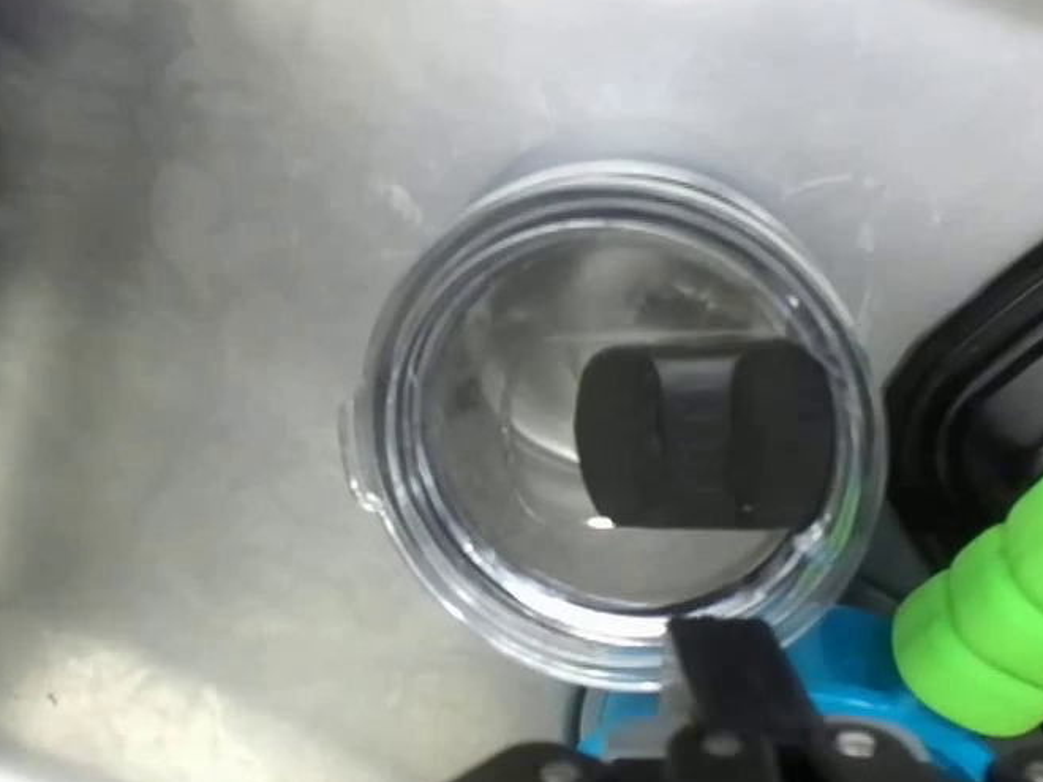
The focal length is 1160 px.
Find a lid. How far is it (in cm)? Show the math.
Position in the image: (607, 403)
Edges: (463, 218), (763, 617)
Apparent size = sqrt((763 - 463)**2 + (617 - 218)**2) = 499 px
Real size ~ 9.1 cm
Depth = focal length * real size / apparent size = 1160 * 9.1 / 499 = 21.2 cm
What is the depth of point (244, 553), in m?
0.35
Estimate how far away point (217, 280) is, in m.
0.31
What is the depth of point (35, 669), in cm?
36.1
